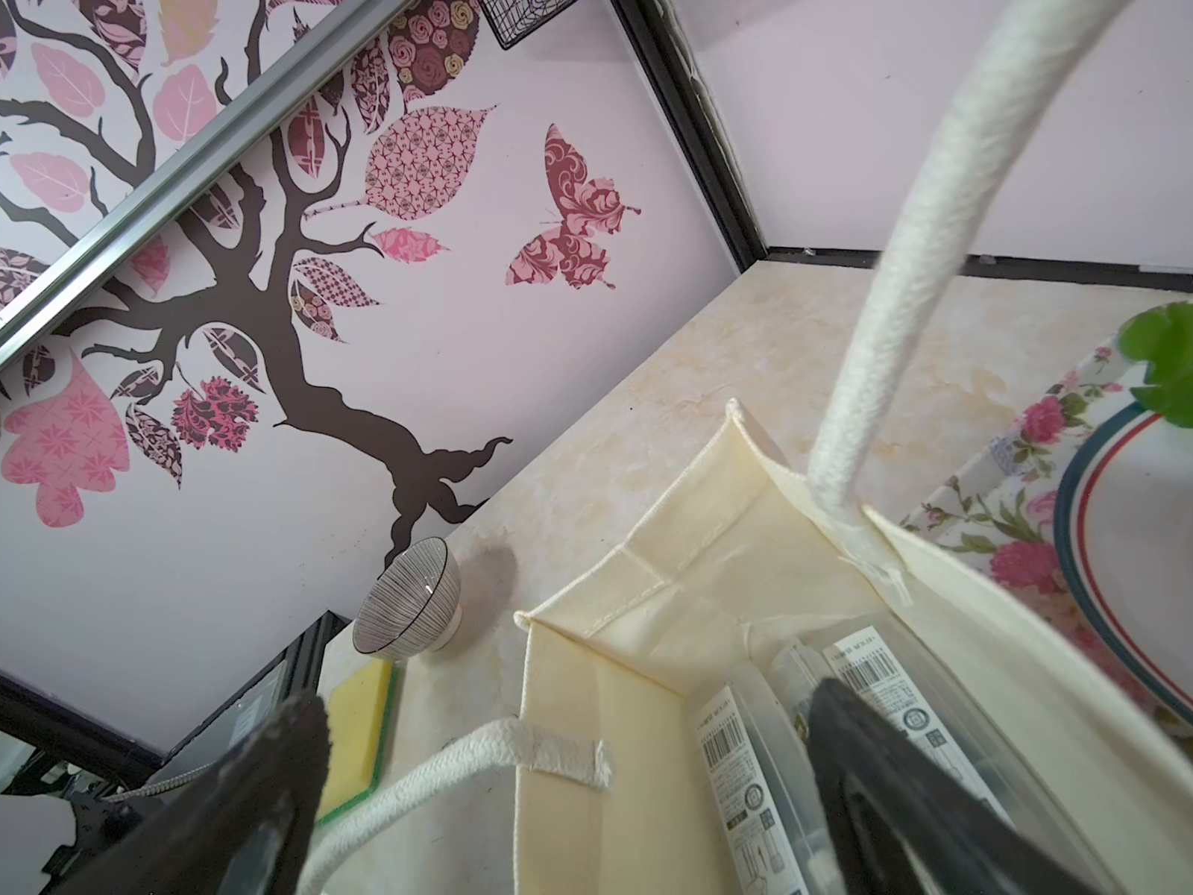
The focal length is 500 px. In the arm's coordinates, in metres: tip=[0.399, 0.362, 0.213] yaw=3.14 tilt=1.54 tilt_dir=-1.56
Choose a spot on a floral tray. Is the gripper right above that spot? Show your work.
Floral tray: pixel (1131, 520)
Where the gripper would land: below the picture
Error right in the picture ≈ 0.185 m
Error up in the picture ≈ 0.120 m
Picture right, in the arm's axes = (cos(yaw), sin(yaw)) = (cos(3.14), sin(3.14)) = (-1.000, 0.002)
Picture up, in the arm's axes = (-sin(yaw), cos(yaw)) = (-0.002, -1.000)
Move = error right × picture right + error up × picture up = 0.185 × (-1.000, 0.002) + 0.120 × (-0.002, -1.000) = (-0.185, -0.120) m
Goal = tip + move = (0.399, 0.362) + (-0.185, -0.120) = (0.214, 0.242) m
Length of the move = √((-0.185)² + (-0.120)²) = 0.221 m
Lined up (within 0.02 m)? 0.221 ≥ 0.02, so no
